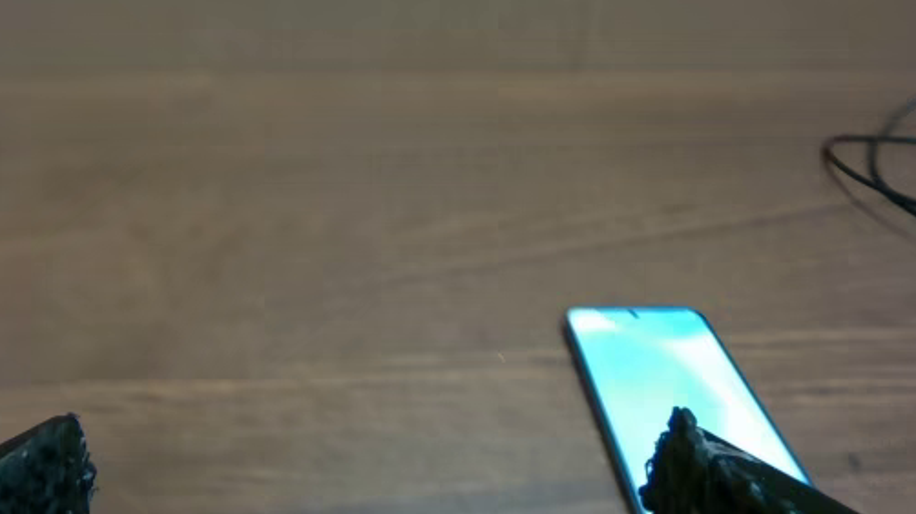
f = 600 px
Along the tool axis, the phone @ x=655, y=365 sits beyond the tool tip by 15.8 cm.
Centering the tool tip on the phone @ x=655, y=365 calls for a sideways translation of 13.2 cm right.
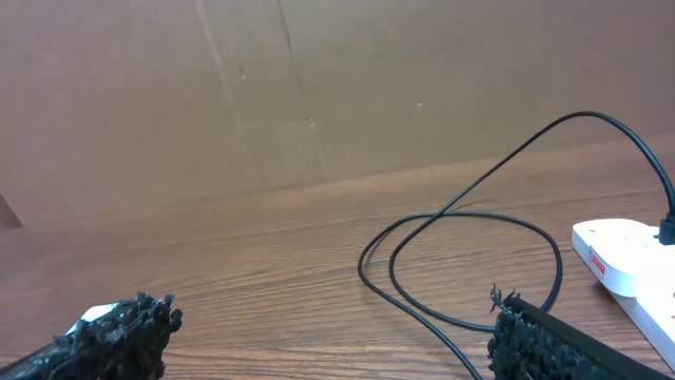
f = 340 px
Along the tool axis, the white adapter @ x=629, y=260 sits beyond the tool tip by 14.7 cm.
Centering the tool tip on the white adapter @ x=629, y=260 calls for a sideways translation of 22.8 cm right.
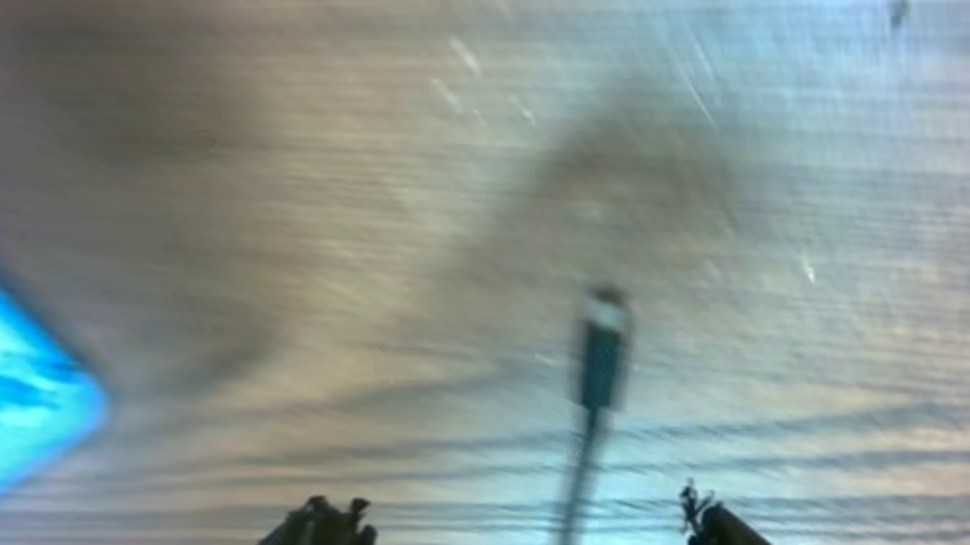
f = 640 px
Along the tool axis, the phone @ x=4, y=392 sits beyond the tool tip by 1.4 cm.
Centering the tool tip on the phone @ x=4, y=392 calls for a sideways translation of 8.4 cm left.
